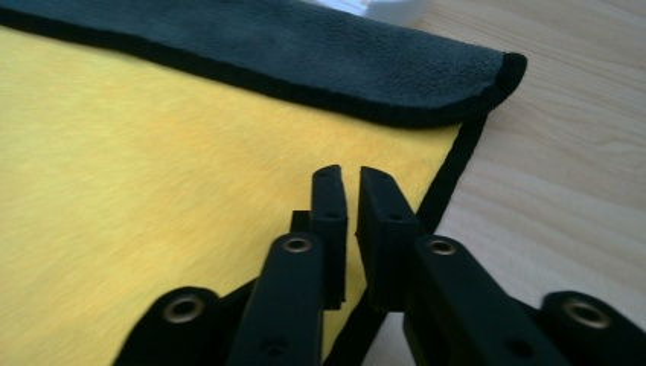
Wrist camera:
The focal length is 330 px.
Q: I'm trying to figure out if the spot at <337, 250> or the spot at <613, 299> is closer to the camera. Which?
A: spot at <337, 250>
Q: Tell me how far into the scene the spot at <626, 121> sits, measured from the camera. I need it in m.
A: 0.169
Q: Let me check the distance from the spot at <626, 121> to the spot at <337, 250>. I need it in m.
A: 0.184
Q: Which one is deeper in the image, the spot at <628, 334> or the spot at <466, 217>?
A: spot at <466, 217>
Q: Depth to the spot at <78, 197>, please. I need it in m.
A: 0.136
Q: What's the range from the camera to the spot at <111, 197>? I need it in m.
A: 0.125
